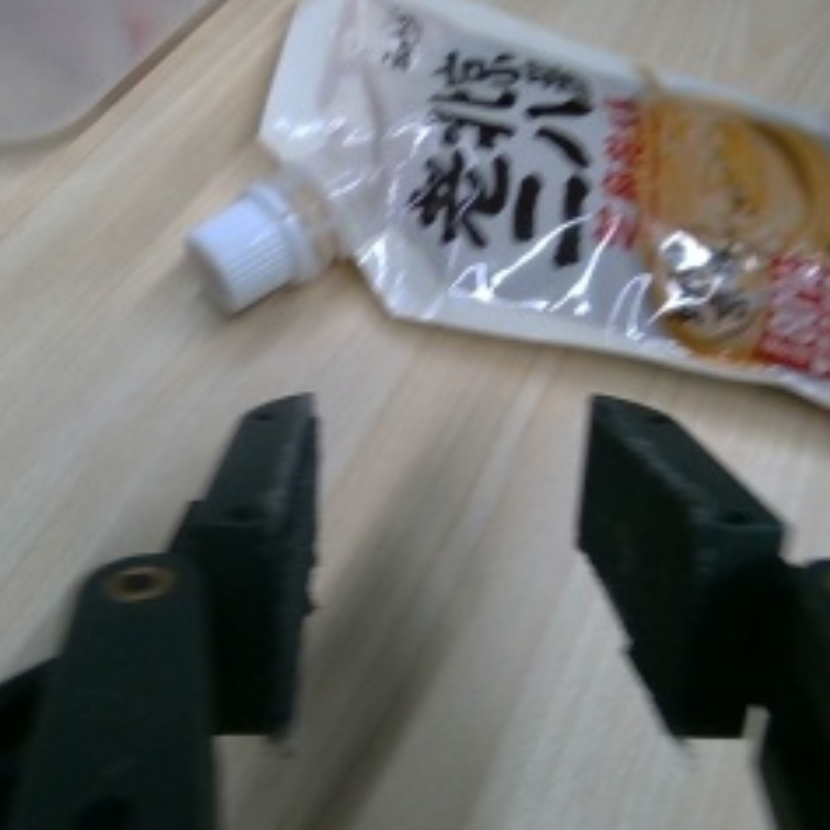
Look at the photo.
Q: To list the packet seen at (572, 201) after the white cap seen at (253, 250) when naming things across the image from one edge to the other, which edge, right or left, do you begin at?
A: Left
Q: If someone behind the camera can't find the white cap seen at (253, 250), should I say check to the right or left of the packet seen at (572, 201)?
A: Left
